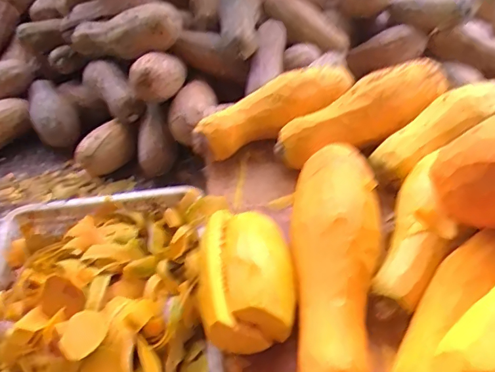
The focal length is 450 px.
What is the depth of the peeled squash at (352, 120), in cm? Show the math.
Edge pixels: (285, 162), (441, 67)
Real span ≈ 35.0 cm
Span in the image = sqrt((441 - 285)^2 + (162 - 67)^2) = 183 px
Depth = focal length * real span / span in the image = 450 * 35.0 / 183 = 86.1 cm
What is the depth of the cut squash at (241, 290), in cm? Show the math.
Edge pixels: (248, 211), (248, 354)
Real span ≈ 20.6 cm
Span in the image = 354 - 211 = 143 px
Depth = focal length * real span / span in the image = 450 * 20.6 / 143 = 64.8 cm
